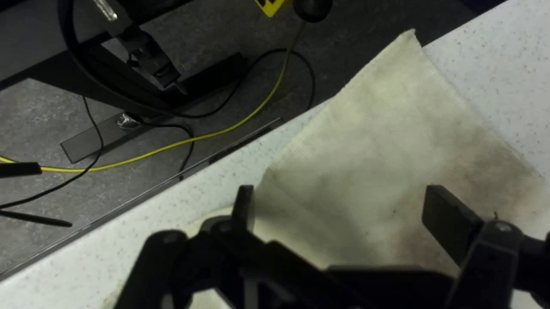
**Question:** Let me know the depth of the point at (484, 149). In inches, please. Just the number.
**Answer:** 8.8

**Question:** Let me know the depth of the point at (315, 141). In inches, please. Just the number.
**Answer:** 8.3

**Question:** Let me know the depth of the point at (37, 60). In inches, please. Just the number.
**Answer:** 9.5

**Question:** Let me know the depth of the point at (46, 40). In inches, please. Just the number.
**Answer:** 9.5

